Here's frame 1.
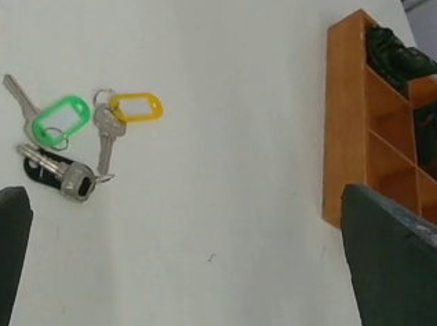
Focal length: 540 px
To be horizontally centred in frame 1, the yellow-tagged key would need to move right.
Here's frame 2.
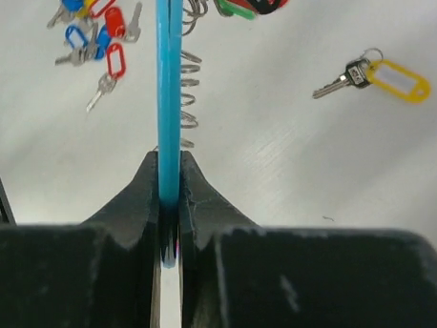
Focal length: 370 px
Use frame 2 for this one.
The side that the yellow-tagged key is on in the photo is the right.
